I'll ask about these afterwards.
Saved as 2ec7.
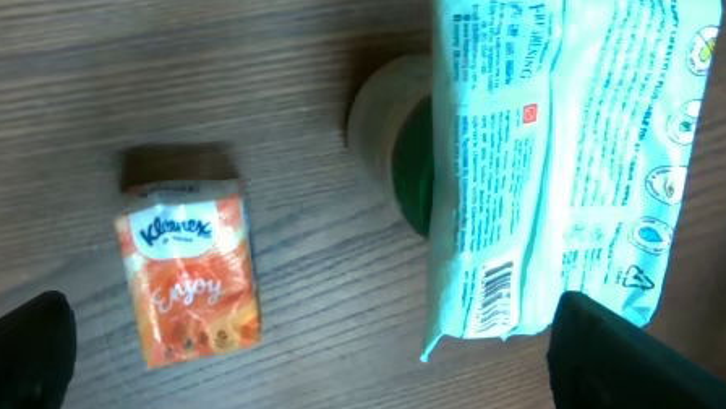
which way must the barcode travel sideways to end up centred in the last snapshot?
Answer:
left
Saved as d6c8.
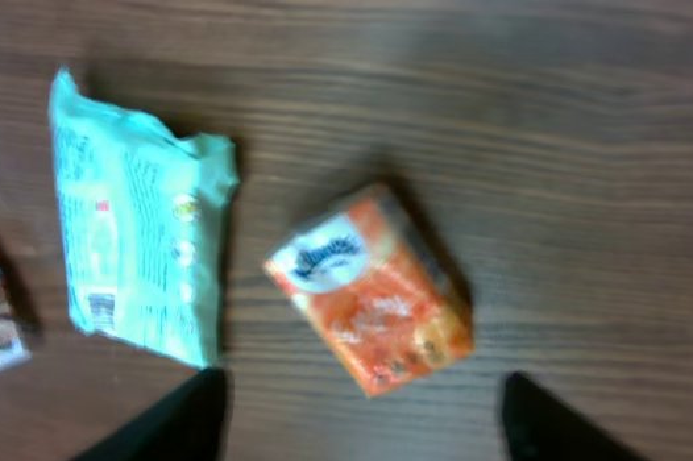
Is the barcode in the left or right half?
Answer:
left
